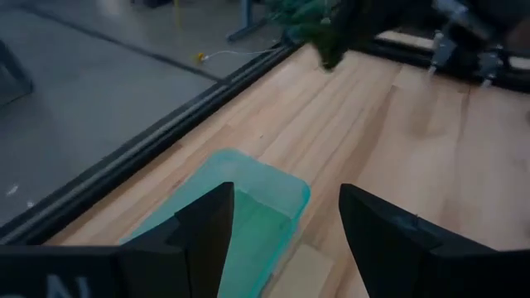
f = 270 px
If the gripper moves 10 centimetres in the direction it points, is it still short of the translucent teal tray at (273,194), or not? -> yes
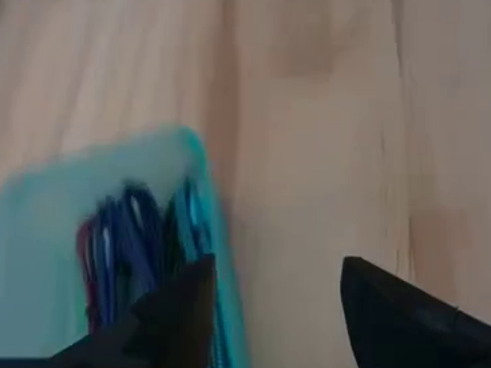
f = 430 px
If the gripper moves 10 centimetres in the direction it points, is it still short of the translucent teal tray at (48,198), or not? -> yes
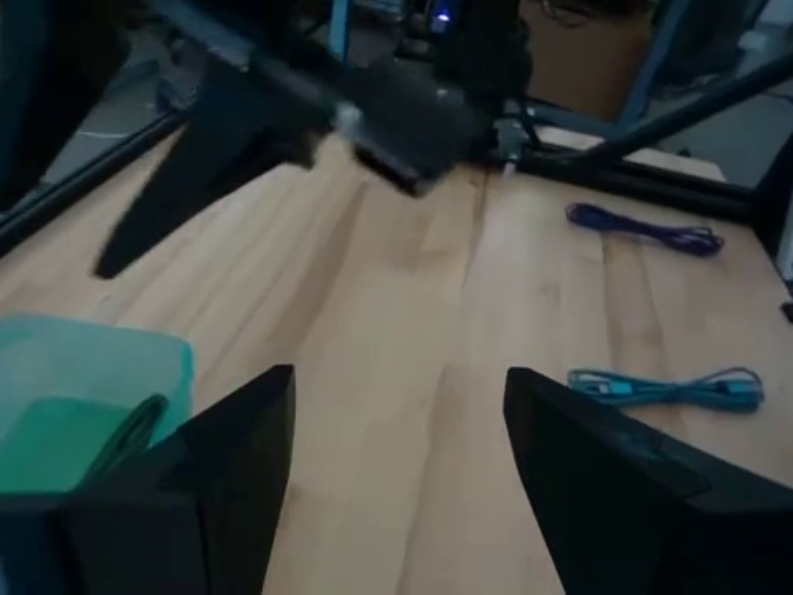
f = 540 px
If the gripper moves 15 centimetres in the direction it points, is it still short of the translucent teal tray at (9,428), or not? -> yes
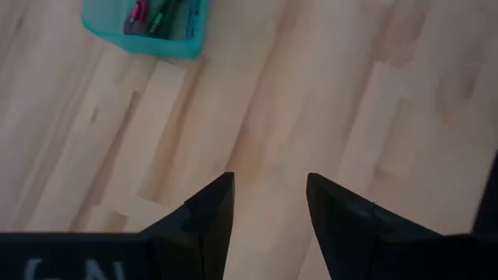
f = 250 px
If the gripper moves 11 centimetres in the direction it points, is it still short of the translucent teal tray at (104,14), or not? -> yes
